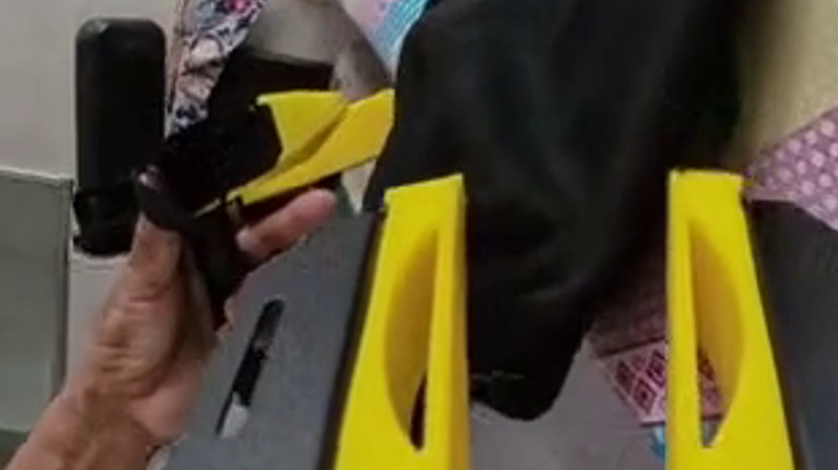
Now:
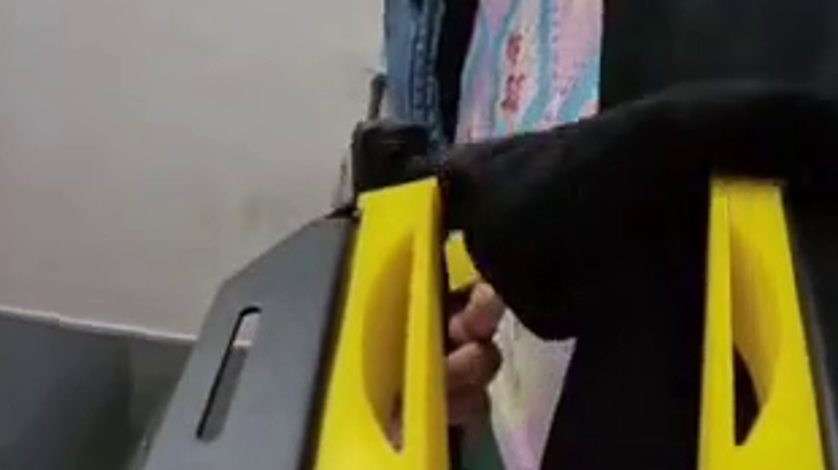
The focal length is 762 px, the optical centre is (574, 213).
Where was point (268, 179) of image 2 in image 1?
out of view
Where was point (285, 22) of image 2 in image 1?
out of view
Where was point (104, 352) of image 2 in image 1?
out of view
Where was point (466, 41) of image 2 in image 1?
out of view
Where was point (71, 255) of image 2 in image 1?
out of view
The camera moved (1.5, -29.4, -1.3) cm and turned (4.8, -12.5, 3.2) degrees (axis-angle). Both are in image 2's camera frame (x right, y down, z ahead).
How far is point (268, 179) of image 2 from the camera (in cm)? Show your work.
Same point in image 1: out of view, so can't triangulate
Estimated depth: about 236.0 cm
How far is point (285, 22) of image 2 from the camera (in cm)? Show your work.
Same point in image 1: out of view, so can't triangulate
Estimated depth: about 216.2 cm
